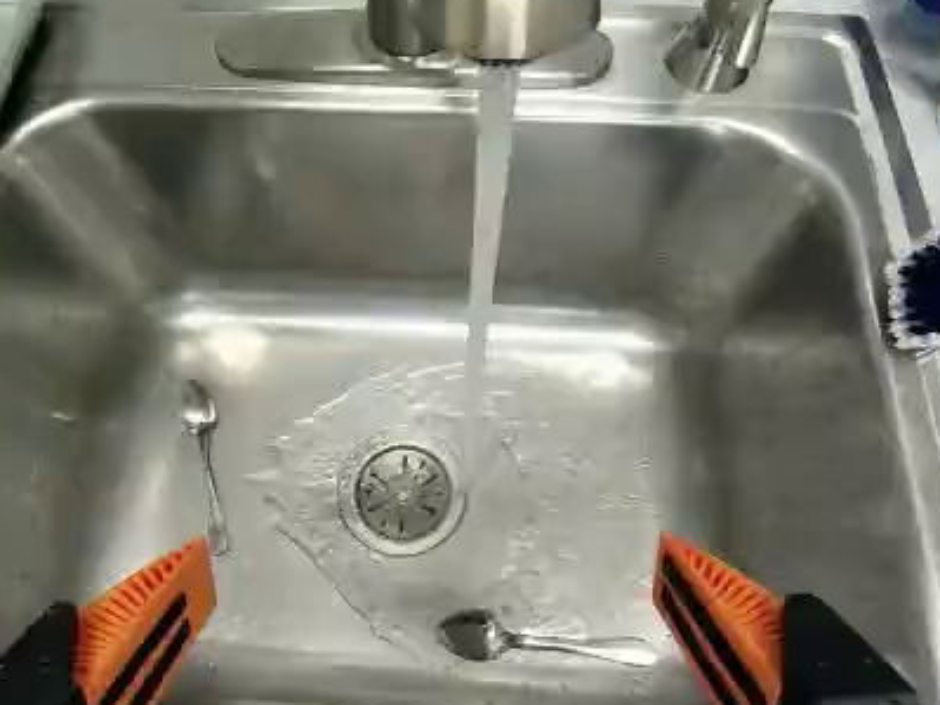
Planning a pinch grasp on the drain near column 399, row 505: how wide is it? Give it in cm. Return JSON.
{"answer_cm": 9.5}
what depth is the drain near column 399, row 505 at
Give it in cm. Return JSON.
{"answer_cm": 46.9}
